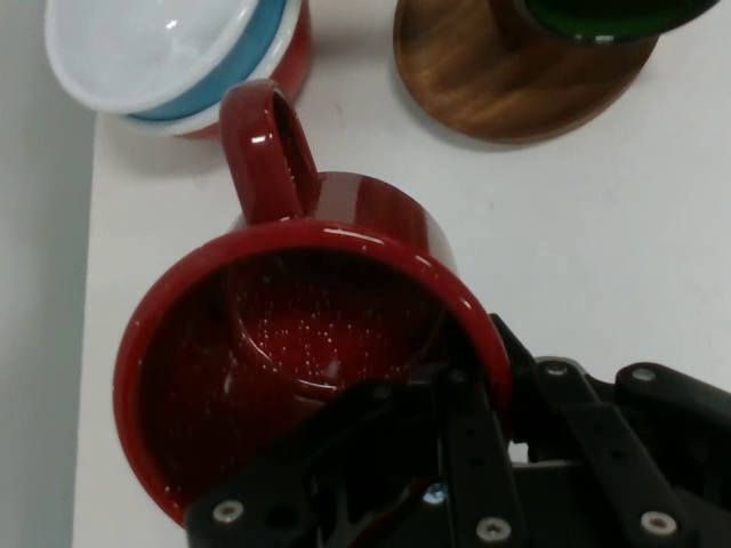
Can you see whether the red mug at (310, 343) or the spot at pixel (641, 159) is farther from the camera? -> spot at pixel (641, 159)
I want the one farther from the camera, the spot at pixel (698, 247) or the spot at pixel (106, 17). -> spot at pixel (106, 17)
At what distance from the camera does the spot at pixel (682, 270) appear (inches)? Just the number. -> 13.3
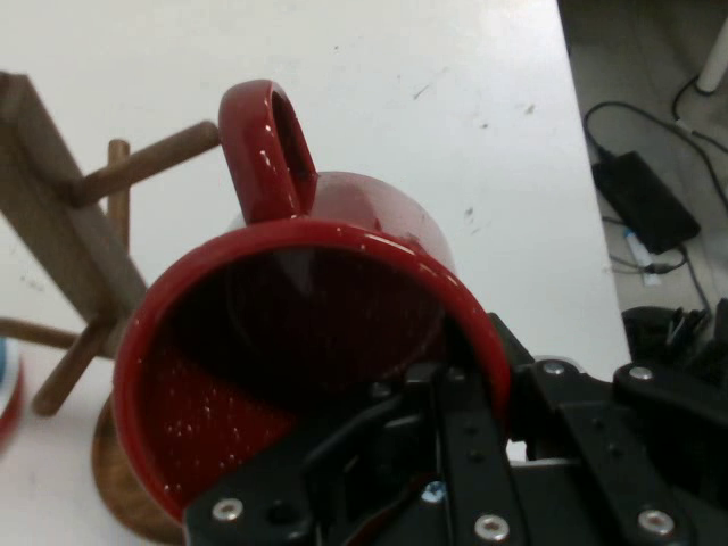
Can you see whether the spot at pixel (711, 216) or the spot at pixel (412, 346) is farther from the camera? -> spot at pixel (711, 216)
I want the one farther from the camera, the red mug at (308, 341) or the spot at pixel (642, 51). -> spot at pixel (642, 51)
At what distance from the camera does the mug tree at (142, 165) appear (inches)? Just the number. -> 8.8
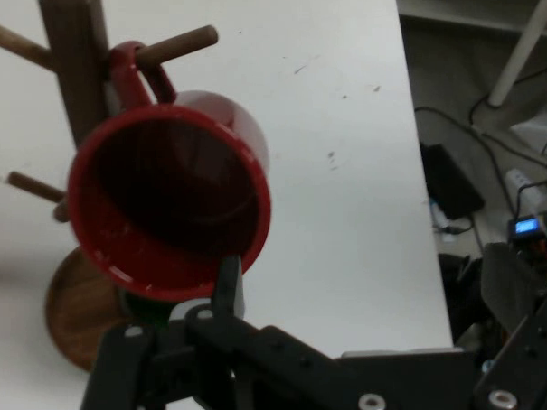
Can you see whether the spot at pixel (335, 221) or the spot at pixel (239, 206) is farther from the camera? -> spot at pixel (335, 221)
I want the one farther from the camera, the red mug at (166, 206) or the spot at pixel (372, 239). -> spot at pixel (372, 239)
At what distance from the camera does the spot at pixel (442, 144) appear (inches)? Just the number. -> 60.8
